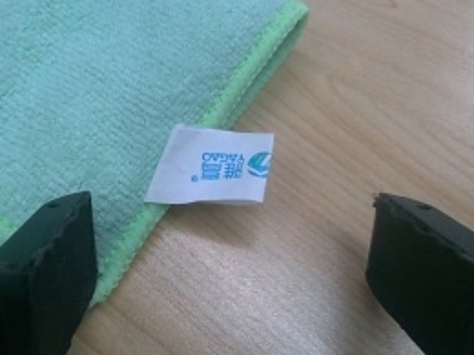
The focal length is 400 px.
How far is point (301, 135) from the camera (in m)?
0.127
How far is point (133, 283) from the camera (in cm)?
10.6
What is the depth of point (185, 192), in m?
0.102
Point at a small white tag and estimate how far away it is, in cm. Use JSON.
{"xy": [214, 166], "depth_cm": 9.5}
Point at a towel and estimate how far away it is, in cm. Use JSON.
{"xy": [41, 75], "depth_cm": 11.1}
